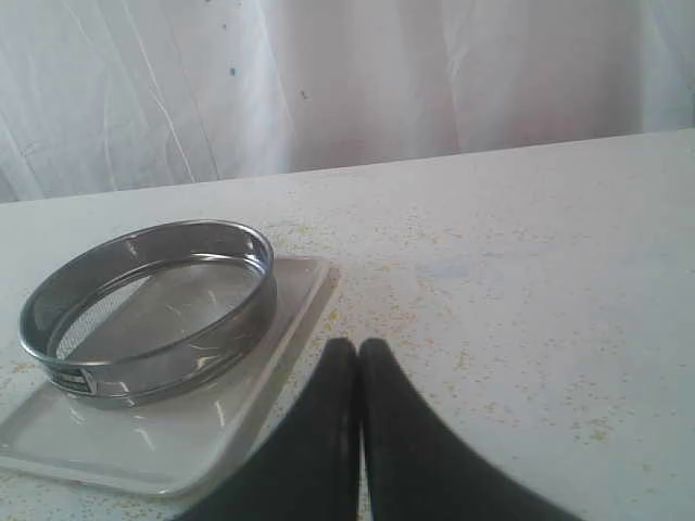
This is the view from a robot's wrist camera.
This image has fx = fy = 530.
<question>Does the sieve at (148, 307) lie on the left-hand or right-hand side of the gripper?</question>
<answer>Left</answer>
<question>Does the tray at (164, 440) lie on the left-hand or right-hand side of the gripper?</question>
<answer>Left</answer>
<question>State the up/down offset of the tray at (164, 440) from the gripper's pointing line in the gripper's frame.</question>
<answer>Down: 0.177 m</answer>
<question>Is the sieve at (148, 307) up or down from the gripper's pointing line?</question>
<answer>Down</answer>
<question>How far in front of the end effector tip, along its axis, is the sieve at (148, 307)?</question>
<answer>0.351 m</answer>
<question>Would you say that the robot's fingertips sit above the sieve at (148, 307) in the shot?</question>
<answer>No</answer>
